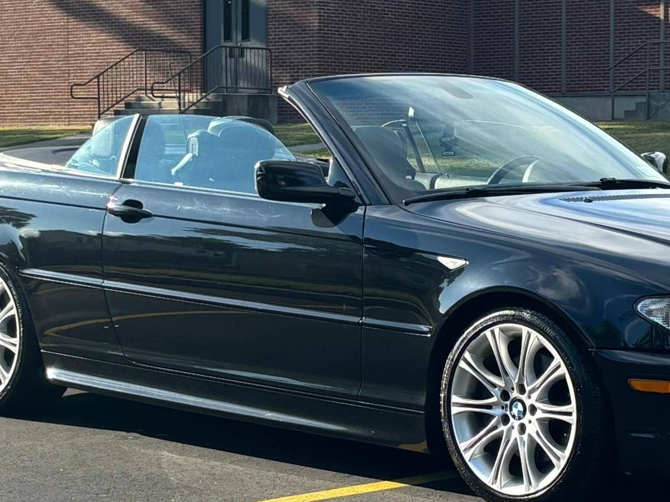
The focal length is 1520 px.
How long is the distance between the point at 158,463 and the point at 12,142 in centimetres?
2934

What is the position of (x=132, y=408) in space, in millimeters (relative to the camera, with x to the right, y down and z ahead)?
(-993, 772, 7533)

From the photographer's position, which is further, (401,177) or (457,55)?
(457,55)

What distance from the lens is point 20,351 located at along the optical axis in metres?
7.09

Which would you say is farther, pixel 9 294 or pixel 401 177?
pixel 9 294

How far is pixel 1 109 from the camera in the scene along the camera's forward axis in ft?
134

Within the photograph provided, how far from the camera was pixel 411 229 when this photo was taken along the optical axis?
5563 millimetres

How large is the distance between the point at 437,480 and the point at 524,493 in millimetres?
697

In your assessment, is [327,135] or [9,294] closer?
[327,135]

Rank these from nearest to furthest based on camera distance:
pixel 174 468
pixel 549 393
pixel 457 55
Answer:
pixel 549 393, pixel 174 468, pixel 457 55

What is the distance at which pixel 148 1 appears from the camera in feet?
123

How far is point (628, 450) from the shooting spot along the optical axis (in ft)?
16.3

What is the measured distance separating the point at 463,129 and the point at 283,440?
1.58m

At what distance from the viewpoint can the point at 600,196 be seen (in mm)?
5921

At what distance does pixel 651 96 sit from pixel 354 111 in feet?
94.4

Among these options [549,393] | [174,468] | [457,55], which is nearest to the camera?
[549,393]

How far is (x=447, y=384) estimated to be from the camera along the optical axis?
213 inches

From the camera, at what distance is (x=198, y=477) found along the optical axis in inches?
235

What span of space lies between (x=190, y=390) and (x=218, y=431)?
1.99ft

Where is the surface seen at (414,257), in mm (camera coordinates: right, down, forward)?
(288, 23, 5506)

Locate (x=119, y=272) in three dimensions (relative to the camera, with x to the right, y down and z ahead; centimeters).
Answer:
(-92, 9, 658)

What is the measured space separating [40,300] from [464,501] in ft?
7.96

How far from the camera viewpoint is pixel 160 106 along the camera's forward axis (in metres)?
35.6
